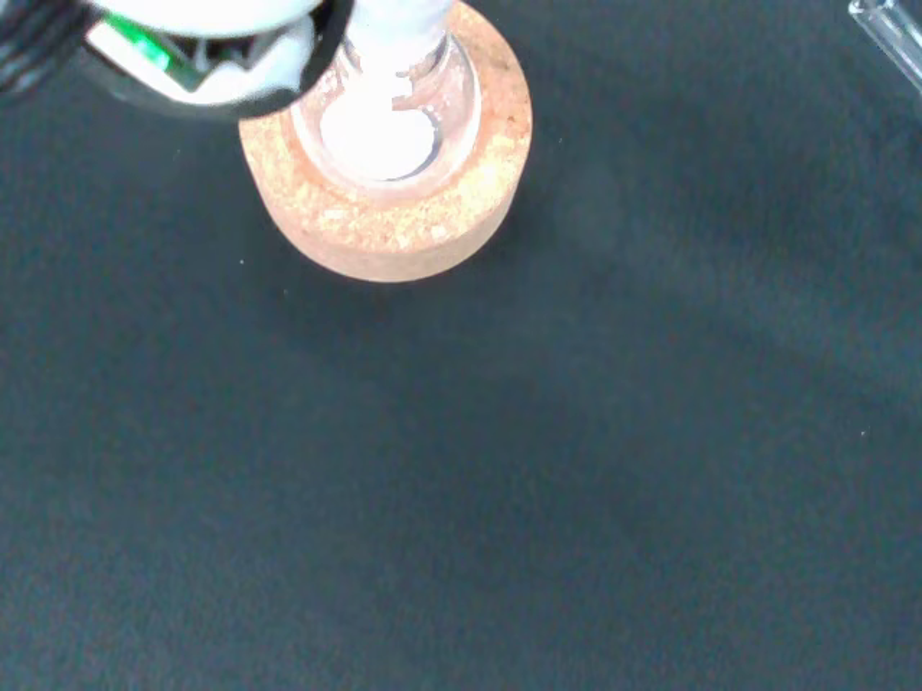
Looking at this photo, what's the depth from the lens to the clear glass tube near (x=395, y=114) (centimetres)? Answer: 22.0
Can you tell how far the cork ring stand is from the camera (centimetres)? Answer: 23.0
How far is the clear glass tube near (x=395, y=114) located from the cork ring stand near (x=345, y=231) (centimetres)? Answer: 3.3
